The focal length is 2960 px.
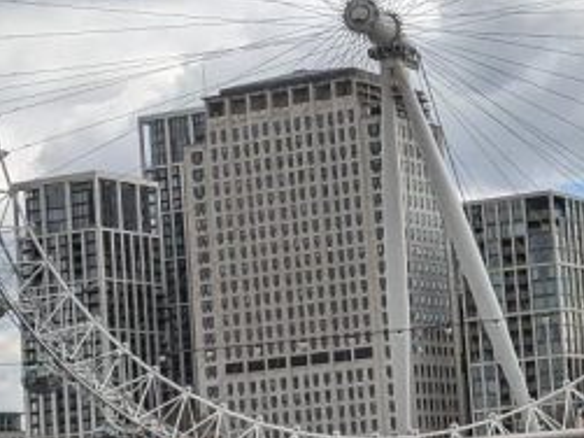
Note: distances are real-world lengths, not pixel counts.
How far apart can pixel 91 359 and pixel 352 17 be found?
11291 millimetres

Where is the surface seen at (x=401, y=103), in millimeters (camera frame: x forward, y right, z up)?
(61417, 2250, 2384)

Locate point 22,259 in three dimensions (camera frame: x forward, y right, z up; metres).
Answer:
(63.92, -5.67, -0.86)

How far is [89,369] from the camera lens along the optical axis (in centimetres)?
6502

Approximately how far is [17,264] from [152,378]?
387 centimetres

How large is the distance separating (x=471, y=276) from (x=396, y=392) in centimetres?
396

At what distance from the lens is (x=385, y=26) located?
58.5 metres

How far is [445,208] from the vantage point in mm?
62148

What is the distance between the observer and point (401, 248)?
202ft

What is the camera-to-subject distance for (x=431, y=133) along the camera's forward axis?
200 ft

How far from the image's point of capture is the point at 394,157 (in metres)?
61.1

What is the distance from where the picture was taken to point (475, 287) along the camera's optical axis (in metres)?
62.1

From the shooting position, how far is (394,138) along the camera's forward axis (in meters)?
61.0

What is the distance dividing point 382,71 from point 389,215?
3.54 metres

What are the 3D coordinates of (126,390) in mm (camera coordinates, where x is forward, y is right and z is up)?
(65898, -3595, -3754)

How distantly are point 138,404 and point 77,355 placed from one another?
105 inches

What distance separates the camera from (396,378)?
209ft

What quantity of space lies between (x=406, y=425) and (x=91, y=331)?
7103 mm
